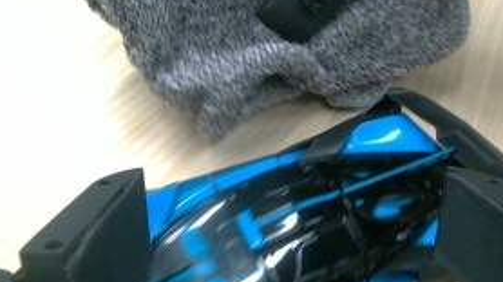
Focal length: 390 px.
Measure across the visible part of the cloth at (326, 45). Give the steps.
True size ≈ 13.9 cm
Endpoints: (123, 45), (460, 45)
Apparent size = 460 - 123 = 337 px
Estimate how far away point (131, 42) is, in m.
0.150
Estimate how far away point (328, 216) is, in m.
0.112
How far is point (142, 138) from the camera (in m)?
0.174
